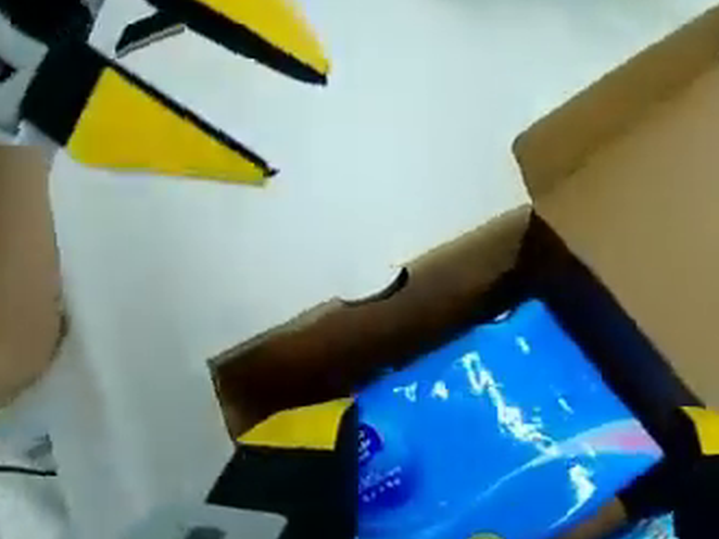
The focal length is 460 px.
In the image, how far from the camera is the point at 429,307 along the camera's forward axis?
7.96 inches

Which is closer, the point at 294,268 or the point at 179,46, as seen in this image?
the point at 294,268

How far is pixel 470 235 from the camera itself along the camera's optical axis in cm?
17.8

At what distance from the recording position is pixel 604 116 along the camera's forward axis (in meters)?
0.158

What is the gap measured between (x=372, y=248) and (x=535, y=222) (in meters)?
0.127

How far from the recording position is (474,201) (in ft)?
0.979

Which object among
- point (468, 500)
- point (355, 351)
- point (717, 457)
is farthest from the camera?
point (355, 351)

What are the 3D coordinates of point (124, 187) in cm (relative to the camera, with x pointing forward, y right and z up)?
(36.1, -21.3, 6.0)

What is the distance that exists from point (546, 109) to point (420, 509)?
0.316 m

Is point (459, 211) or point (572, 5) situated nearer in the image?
point (459, 211)

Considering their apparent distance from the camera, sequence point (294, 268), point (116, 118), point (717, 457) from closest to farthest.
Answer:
point (717, 457)
point (116, 118)
point (294, 268)

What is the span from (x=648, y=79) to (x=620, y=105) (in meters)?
0.018

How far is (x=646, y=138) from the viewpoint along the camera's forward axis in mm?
162

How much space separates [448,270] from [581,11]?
1.402 feet

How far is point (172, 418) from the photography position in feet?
0.835

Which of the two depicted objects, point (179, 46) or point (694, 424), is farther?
point (179, 46)

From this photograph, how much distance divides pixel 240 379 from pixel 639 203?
17.9 centimetres

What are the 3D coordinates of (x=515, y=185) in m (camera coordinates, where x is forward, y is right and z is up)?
(0.300, 0.108, 0.058)

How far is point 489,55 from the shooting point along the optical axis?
384 millimetres

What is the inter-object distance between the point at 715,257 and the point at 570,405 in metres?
0.084

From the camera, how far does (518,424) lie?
0.167 metres

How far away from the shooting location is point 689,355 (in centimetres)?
13.2

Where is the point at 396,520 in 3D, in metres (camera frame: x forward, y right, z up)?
(0.158, 0.007, -0.097)
